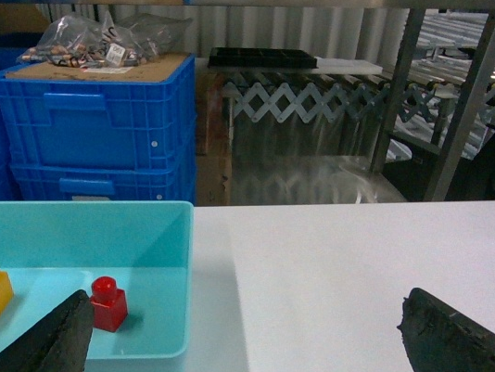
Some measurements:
<question>Along the direction of approach, how far does the red block near x=107, y=302 lie ahead of the tips?</question>
<answer>The remaining forward travel before the fingers are even with the red block near x=107, y=302 is 21.3 centimetres.</answer>
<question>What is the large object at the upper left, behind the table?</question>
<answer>A blue plastic crate</answer>
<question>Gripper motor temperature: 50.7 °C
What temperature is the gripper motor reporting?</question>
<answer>The gripper motor is reporting 50.7 °C.</answer>
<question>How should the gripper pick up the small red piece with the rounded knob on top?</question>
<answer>Come down from above, close gently on its sides, and lift it straight up to clear the tray walls.</answer>
<question>Where is the red block near x=107, y=302 vertically relative to where my hand is pointing, in the wrist camera image?</question>
<answer>The tool-frame vertical offset from the gripper line to the red block near x=107, y=302 comes out to 21.0 centimetres down.</answer>
<question>Where does the red block near x=107, y=302 sit laterally compared with the fingertips?</question>
<answer>In the left-right direction, the red block near x=107, y=302 is displaced from the claw by 12.0 centimetres to the left.</answer>
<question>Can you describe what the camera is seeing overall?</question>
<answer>A white tabletop holds an open turquoise tray with a few small items in it, and dark gripper fingers show at the bottom corners. Behind the table are a blue plastic crate with clear plastic wrapping on top and a dark metal frame with shelving.</answer>
